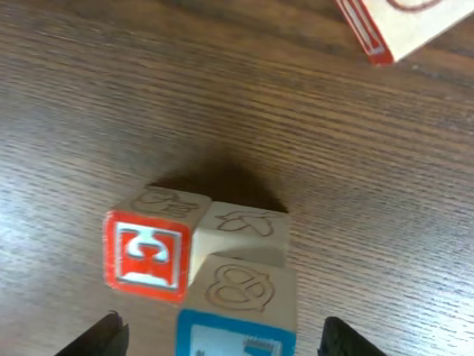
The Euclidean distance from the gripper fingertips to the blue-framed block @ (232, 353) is 0.6cm.
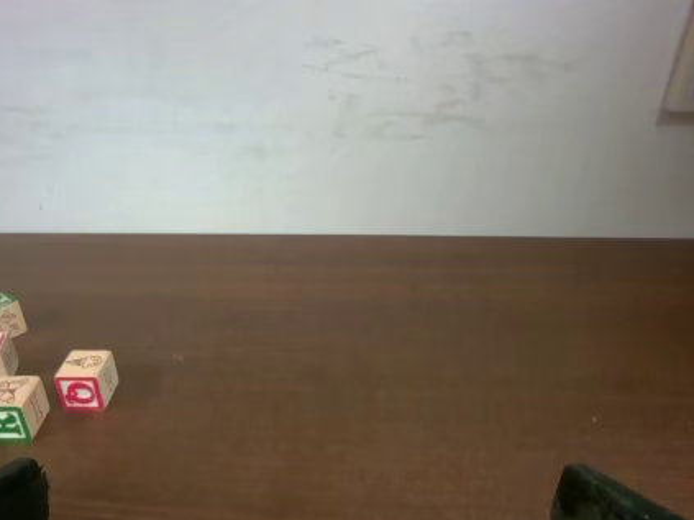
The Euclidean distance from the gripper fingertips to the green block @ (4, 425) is 31.0cm.
